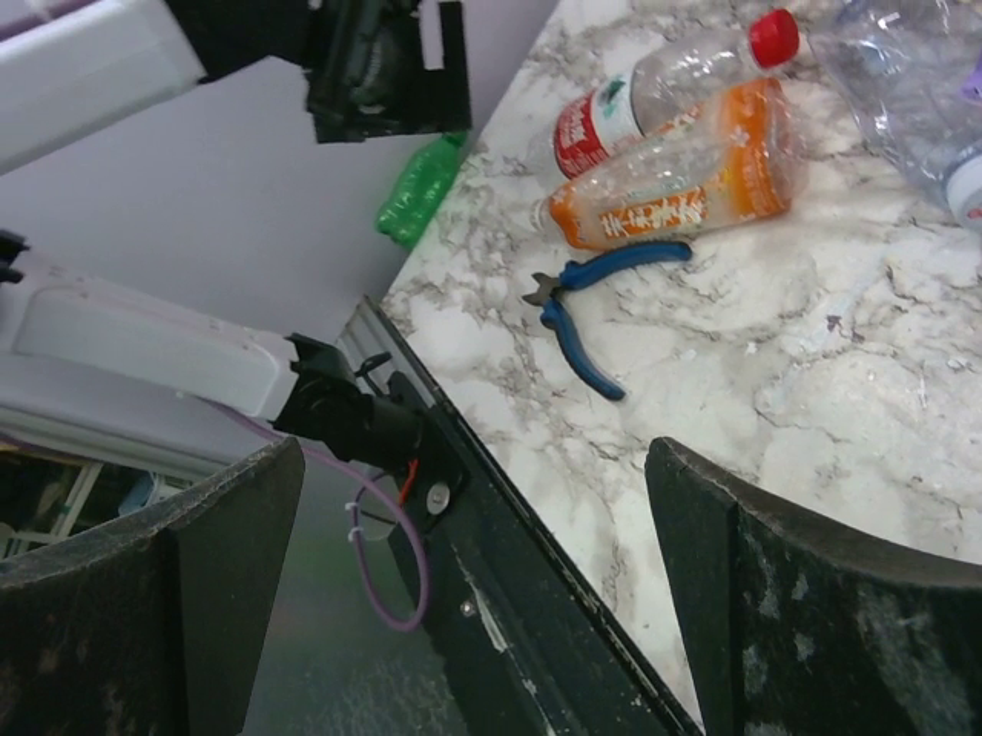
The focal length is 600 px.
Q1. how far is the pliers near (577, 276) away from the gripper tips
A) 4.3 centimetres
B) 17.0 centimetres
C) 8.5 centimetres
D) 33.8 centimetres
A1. D

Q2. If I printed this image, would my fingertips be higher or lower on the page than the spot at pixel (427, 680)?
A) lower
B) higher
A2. B

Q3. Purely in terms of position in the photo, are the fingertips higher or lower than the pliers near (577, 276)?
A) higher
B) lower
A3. B

